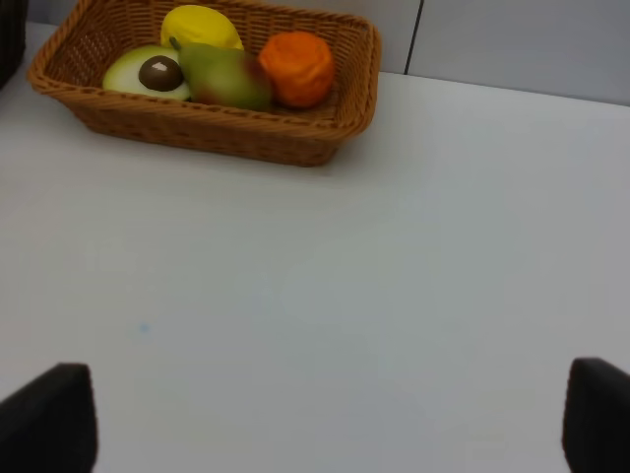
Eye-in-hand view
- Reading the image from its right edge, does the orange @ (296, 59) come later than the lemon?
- No
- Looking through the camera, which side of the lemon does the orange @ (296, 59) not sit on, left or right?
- Left
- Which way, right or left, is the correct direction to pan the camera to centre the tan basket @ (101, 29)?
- Left
